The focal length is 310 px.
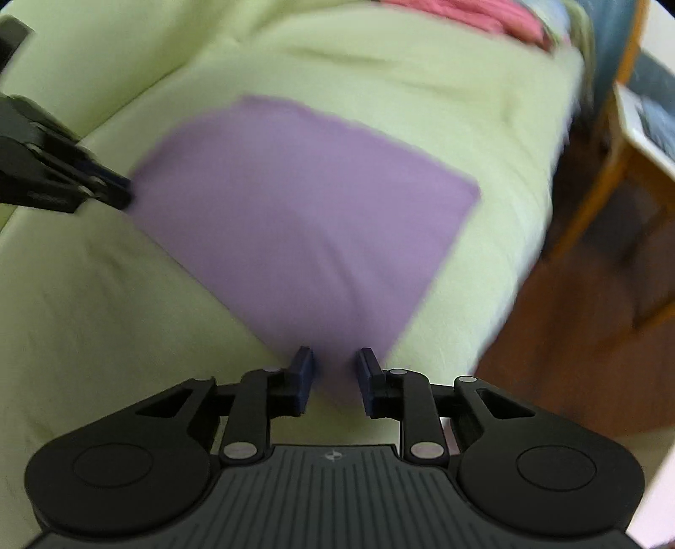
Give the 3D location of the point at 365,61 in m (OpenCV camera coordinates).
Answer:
(0.045, -0.361, 0.403)

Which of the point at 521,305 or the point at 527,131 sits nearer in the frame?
the point at 527,131

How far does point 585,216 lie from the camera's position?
0.519 metres

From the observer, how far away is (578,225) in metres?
0.543

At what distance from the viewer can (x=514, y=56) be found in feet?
1.423

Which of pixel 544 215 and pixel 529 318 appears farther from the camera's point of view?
pixel 529 318

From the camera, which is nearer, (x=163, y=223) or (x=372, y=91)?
(x=163, y=223)

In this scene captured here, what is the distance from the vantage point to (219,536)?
1.27 inches

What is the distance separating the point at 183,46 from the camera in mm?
361

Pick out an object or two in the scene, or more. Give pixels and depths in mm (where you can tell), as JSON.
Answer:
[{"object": "cloth", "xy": [304, 220], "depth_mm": 228}, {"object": "wooden chair", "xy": [611, 178]}, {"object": "pink garment", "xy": [472, 16]}, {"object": "cover", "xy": [105, 317], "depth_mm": 206}]

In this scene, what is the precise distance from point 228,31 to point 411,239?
0.546 meters

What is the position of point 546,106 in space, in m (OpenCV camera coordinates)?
(0.317, -0.276, 0.338)

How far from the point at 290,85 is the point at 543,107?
37.2cm

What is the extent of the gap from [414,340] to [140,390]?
0.185 m

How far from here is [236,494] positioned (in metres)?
0.042

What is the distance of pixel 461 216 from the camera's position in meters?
0.235

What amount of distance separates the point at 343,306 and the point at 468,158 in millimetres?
202

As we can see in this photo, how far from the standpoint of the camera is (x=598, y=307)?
2.022 feet
